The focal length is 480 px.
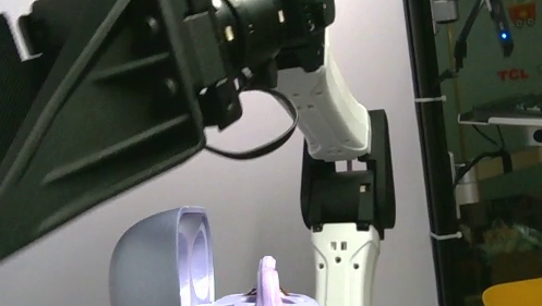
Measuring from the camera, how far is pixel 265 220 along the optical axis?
70.7 centimetres

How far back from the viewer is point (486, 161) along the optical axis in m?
0.734

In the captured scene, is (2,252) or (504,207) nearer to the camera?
(2,252)

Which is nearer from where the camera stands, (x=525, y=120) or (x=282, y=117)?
(x=525, y=120)

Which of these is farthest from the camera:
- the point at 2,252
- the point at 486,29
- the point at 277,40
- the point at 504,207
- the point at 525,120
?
the point at 504,207

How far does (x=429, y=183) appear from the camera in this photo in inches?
28.29

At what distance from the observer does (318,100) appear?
1.282 ft

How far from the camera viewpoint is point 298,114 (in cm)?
41.2

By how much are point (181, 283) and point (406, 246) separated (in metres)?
0.687

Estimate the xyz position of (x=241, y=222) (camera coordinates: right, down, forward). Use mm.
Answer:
(-43, 101, 703)

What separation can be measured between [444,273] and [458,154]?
0.597 feet

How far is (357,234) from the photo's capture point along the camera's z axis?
1.539 ft

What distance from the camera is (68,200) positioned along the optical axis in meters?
0.139

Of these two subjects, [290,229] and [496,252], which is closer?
[290,229]

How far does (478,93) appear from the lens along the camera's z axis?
2.613 metres

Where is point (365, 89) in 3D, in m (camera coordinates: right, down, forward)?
(0.141, -0.095, 0.702)

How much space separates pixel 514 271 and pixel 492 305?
2.426 metres

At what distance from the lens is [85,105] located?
0.140 metres

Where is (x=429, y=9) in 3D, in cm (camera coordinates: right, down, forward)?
(23.2, -21.1, 68.1)

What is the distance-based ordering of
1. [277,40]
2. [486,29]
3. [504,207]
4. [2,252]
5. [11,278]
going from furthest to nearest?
[504,207] > [486,29] > [11,278] > [277,40] > [2,252]

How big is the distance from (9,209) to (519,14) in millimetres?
2959

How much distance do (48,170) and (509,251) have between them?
3.107 m

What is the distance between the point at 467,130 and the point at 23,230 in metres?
0.695
